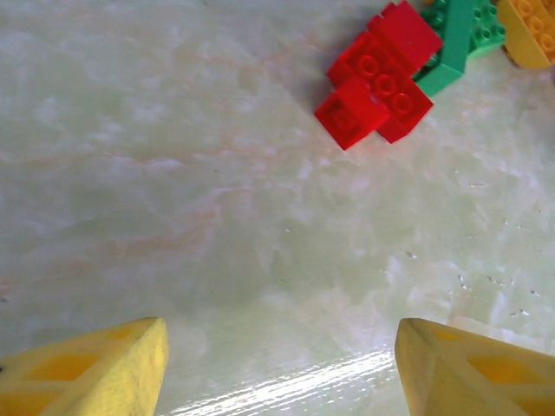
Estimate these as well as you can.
- Would a small rightward step of the gripper, as seen by the wrist camera, shrink its side-to-side gap to the green lego near (460,39)?
[A] yes [B] no
- A
- I want a half-size crop that includes the red legos near (381,78). Which half do I discard, right or left?
[A] right [B] left
- B
- Where, left or right, would the red legos near (381,78) be in a left-right mirrored copy of the picture?
[A] right [B] left
- B
- If this photo were printed on thin paper, held up to a light and viewed from the back, on which side would the green lego near (460,39) be: left or right?
[A] left [B] right
- A
